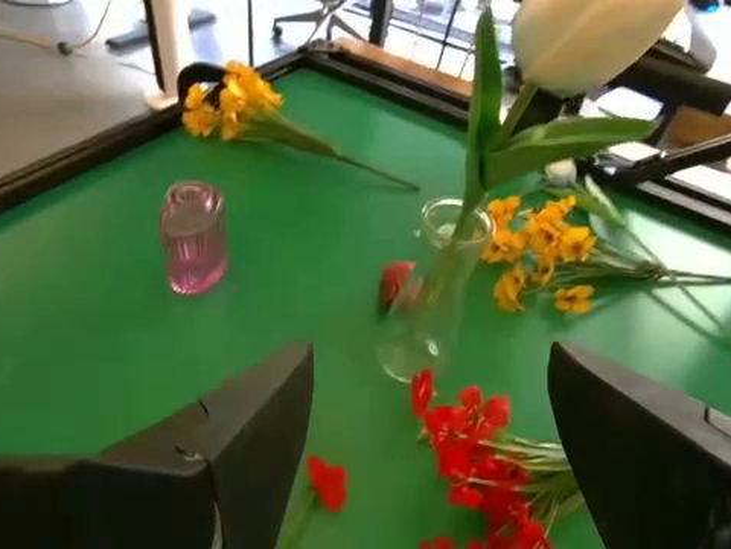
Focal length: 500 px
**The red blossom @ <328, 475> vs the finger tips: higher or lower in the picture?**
Lower.

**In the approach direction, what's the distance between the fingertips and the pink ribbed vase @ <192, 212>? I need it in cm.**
28.7 cm.

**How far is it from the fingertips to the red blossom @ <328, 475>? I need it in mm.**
225 mm.

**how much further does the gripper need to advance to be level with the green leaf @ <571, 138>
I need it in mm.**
83 mm.

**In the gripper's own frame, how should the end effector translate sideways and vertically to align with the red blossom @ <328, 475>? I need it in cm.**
Left: 3.8 cm, down: 16.3 cm.

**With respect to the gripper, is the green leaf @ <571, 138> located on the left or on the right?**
Right.

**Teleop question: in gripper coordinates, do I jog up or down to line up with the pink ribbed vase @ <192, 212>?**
Down.

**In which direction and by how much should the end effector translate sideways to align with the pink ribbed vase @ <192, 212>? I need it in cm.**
Left: 15.3 cm.

